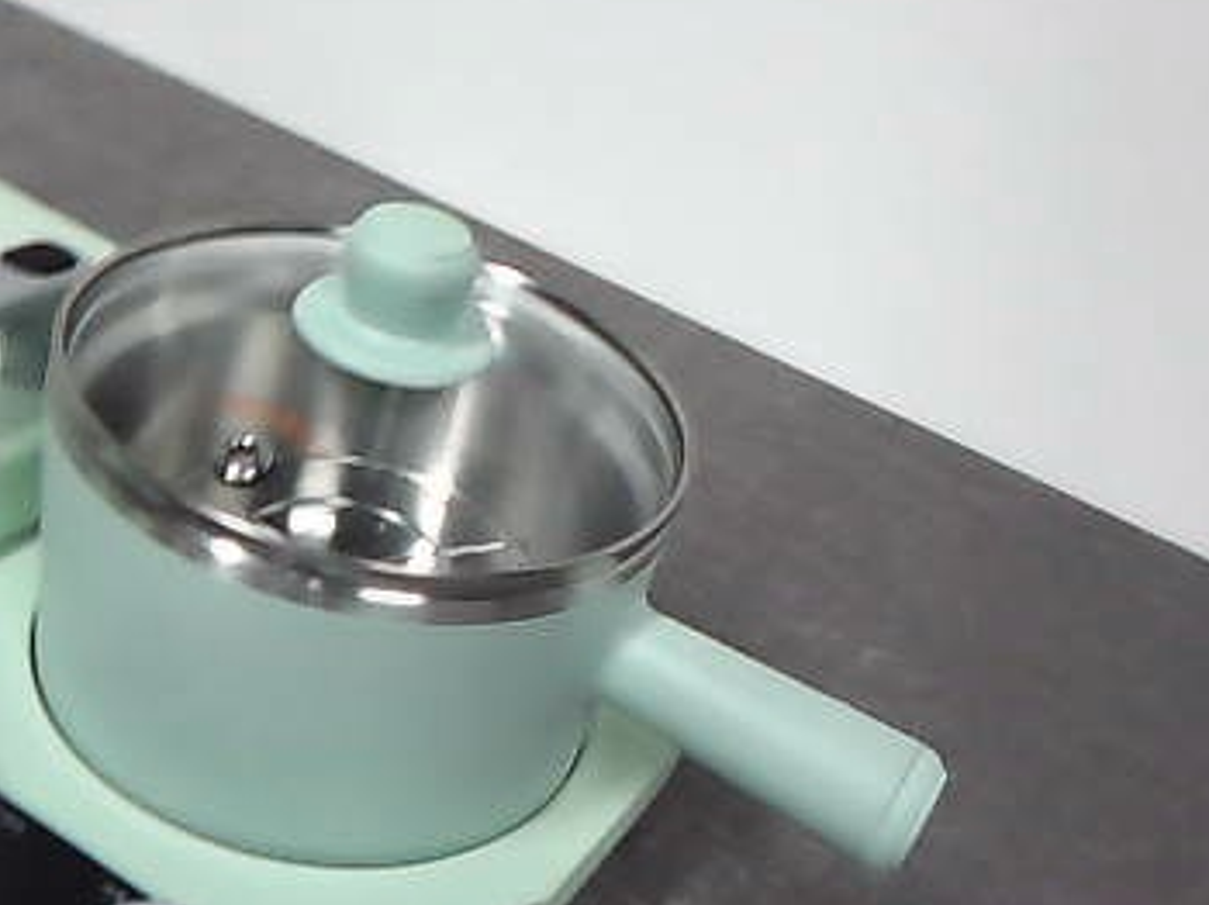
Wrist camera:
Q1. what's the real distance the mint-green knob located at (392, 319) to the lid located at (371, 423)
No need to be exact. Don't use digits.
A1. Two inches

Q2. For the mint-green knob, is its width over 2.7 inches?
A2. No

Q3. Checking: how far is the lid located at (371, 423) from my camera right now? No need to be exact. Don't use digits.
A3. Sixteen inches

